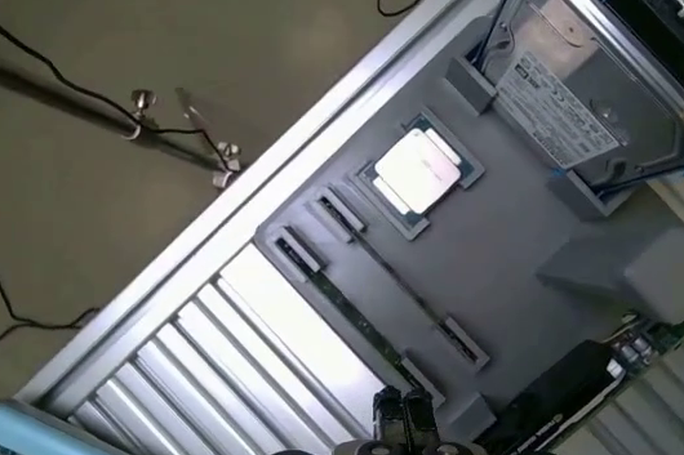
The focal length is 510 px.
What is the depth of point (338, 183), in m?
0.323
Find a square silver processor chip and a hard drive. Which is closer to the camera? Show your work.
Square silver processor chip: at (418, 169), depth ≈ 30.8 cm
Hard drive: at (585, 88), depth ≈ 21.1 cm
Compare the depths: 21.1 < 30.8
Closer: hard drive
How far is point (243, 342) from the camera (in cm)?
33.7
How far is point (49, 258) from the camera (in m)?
1.214
